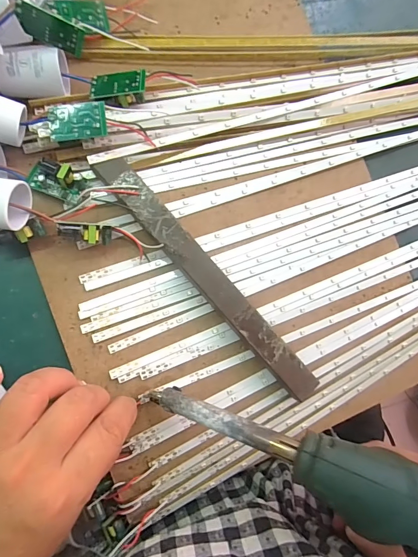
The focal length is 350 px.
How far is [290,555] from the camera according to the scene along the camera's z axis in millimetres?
178

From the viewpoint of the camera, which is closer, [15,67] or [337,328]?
[15,67]

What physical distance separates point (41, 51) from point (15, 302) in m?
0.162

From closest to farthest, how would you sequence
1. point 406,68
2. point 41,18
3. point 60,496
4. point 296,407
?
point 60,496
point 41,18
point 296,407
point 406,68

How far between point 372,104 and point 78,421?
0.309m

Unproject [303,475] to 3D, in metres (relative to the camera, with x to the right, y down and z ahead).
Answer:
(0.047, 0.099, 0.175)

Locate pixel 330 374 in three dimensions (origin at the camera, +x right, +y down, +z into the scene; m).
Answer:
(0.091, 0.072, 0.261)

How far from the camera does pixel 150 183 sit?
25.1 cm

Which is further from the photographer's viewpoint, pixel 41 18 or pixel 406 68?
pixel 406 68

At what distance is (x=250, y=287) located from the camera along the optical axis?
0.843ft

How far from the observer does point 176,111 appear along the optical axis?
245mm

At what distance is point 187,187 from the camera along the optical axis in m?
0.259

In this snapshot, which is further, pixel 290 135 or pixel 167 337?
pixel 290 135

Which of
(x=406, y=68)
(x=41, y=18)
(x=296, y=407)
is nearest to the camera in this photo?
(x=41, y=18)

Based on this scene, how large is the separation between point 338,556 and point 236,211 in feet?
0.723

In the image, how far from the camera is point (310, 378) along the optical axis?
24.4cm

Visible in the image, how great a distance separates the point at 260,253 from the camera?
0.262 meters

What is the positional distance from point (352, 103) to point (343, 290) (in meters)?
0.149

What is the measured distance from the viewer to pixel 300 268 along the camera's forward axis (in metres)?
0.265

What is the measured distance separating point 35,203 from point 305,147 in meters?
0.205

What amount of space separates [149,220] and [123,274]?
0.043 metres

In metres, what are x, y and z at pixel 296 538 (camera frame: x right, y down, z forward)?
(0.047, 0.140, 0.187)

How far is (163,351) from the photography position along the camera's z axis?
0.243m
